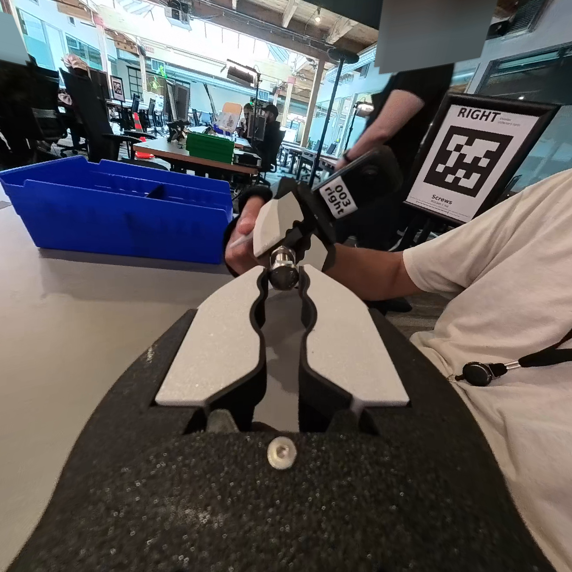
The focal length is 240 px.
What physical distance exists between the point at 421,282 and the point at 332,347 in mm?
440

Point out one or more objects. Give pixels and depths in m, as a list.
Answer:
- blue divided bin (117, 210): 0.339 m
- grey table (77, 340): 0.243 m
- person (402, 124): 0.901 m
- framed marker sign (473, 158): 0.660 m

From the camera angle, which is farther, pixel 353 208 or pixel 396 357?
pixel 353 208

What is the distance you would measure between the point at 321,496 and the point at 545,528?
36.2 cm

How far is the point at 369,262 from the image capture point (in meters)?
0.45

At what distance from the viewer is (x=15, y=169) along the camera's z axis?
32.2cm

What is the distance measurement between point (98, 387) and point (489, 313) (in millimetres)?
485

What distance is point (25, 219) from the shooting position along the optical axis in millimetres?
329

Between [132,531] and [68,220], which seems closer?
[132,531]

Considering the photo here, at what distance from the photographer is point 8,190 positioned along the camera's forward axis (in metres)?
0.30

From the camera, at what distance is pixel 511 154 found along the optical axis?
61.0 centimetres

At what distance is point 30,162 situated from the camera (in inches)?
107.47

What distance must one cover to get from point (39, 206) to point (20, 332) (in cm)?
18.6

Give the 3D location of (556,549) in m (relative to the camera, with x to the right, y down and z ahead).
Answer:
(0.254, 0.248, 0.226)

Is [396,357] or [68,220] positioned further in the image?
[68,220]

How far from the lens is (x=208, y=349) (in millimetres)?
77

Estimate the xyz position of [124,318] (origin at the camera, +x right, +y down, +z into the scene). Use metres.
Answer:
(-0.188, 0.038, 0.280)

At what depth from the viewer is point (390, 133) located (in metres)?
0.93
